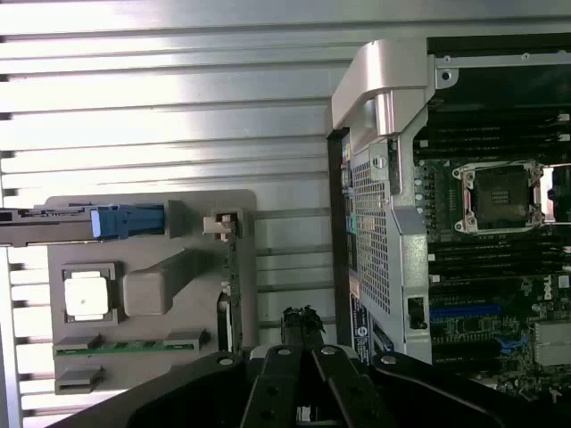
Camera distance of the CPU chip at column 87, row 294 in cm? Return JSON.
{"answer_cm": 33.0}
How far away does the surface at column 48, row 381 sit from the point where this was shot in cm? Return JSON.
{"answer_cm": 37.2}
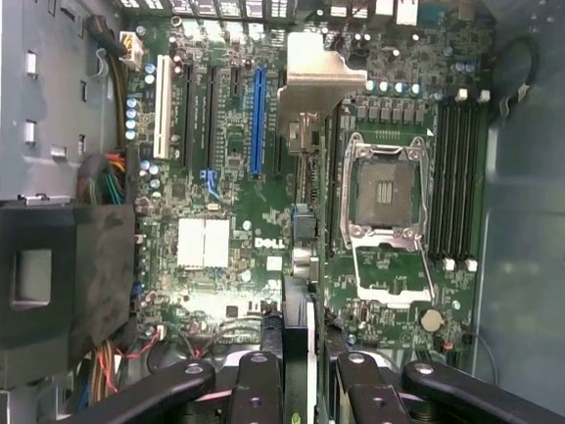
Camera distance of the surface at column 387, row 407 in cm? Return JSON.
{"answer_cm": 8.0}
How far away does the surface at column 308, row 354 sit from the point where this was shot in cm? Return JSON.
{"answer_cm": 13.1}
